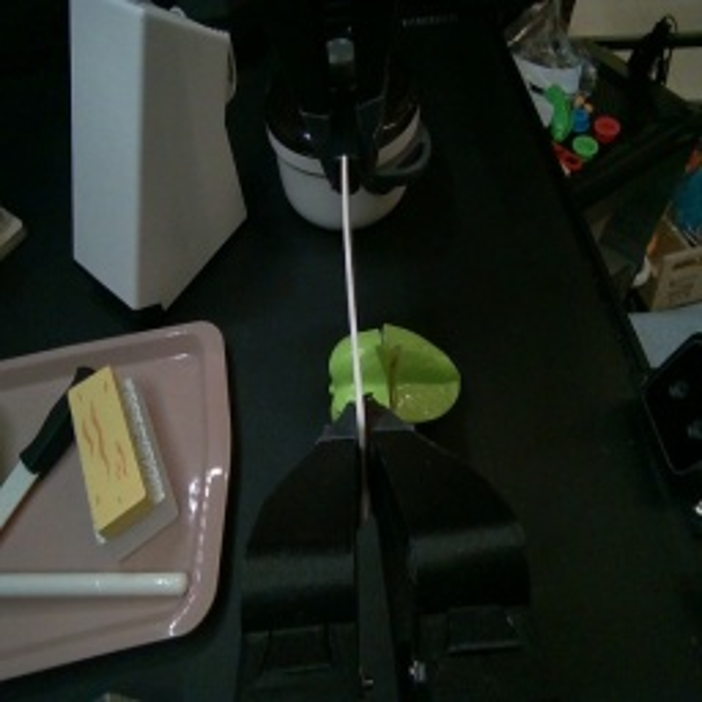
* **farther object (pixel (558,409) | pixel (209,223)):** pixel (209,223)
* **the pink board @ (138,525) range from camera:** 22.5 cm
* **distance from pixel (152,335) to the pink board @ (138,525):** 10.6 cm
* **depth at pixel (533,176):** 34.7 cm
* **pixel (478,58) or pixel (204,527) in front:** pixel (204,527)
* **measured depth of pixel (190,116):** 28.1 cm
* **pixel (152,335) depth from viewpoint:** 29.3 cm
